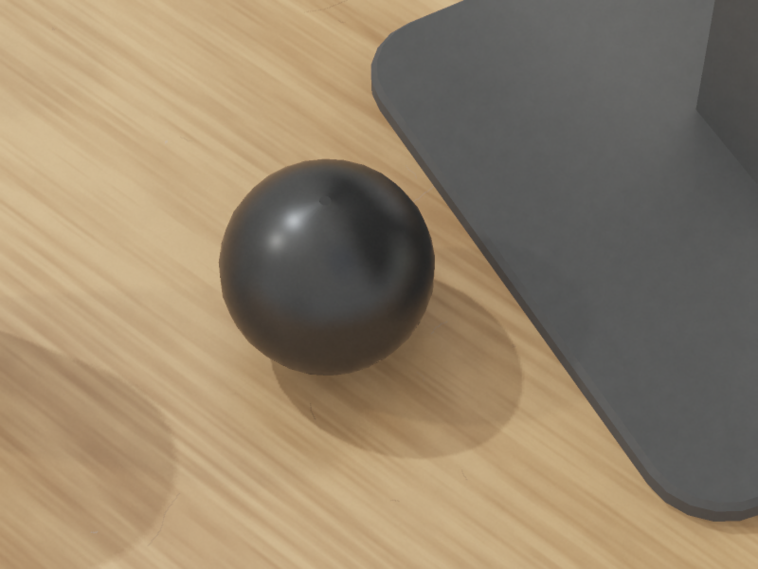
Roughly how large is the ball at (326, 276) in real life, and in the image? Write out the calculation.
Physical size ≈ 6.5 cm
Endpoints: (326, 159), (326, 375)
Size in the image = 375 − 159 = 216 px
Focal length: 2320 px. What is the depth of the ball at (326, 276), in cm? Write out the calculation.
Depth = focal length × physical size / size in the image = 2320 × 6.5 / 216 = 69.8 cm
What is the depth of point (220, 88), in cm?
80.1
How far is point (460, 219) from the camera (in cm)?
76.3
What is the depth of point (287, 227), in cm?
68.7
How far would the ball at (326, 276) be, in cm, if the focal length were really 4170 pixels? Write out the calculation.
Depth = focal length × physical size / size in the image = 4170 × 6.5 / 216 = 125.5 cm
